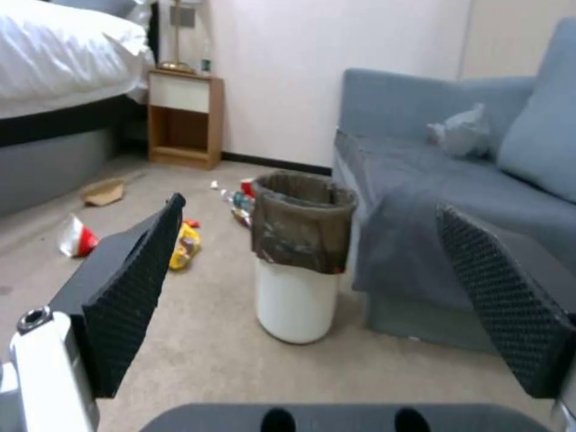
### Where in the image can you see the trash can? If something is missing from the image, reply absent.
x=297, y=258

